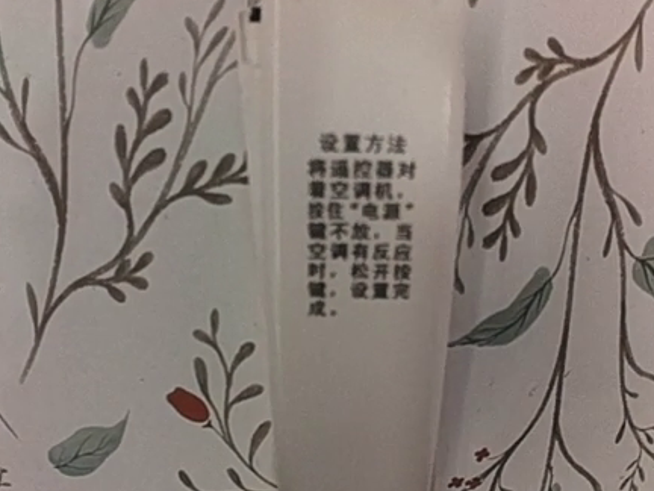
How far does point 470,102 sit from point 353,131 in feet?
0.126

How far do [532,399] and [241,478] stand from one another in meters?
0.074

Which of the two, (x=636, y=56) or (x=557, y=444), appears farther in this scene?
(x=557, y=444)

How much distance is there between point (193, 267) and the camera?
0.339 ft

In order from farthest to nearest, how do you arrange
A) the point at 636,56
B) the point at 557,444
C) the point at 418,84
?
the point at 557,444 > the point at 636,56 > the point at 418,84

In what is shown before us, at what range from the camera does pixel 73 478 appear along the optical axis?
0.386 ft

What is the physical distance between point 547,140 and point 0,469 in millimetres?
163

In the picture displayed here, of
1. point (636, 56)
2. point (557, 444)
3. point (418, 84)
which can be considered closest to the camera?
point (418, 84)

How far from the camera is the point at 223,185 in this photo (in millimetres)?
99

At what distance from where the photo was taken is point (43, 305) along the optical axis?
104 millimetres

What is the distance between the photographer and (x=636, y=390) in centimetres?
11.5

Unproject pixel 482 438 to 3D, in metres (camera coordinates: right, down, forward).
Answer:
(0.038, 0.047, 0.116)

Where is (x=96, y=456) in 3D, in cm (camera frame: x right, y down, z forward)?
(-6.0, 5.3, 11.6)

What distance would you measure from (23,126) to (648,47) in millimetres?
135

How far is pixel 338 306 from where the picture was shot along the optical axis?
76 millimetres

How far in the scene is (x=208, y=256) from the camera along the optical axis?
10.3cm

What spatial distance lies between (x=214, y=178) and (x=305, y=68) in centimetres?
3.9

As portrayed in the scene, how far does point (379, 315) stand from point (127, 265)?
56 millimetres

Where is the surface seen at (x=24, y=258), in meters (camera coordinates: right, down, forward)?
(-0.067, 0.002, 0.102)

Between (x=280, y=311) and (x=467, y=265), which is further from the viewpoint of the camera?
(x=467, y=265)

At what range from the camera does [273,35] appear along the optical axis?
66 millimetres

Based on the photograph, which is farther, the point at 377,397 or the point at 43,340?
the point at 43,340

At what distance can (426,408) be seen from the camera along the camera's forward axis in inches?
3.23
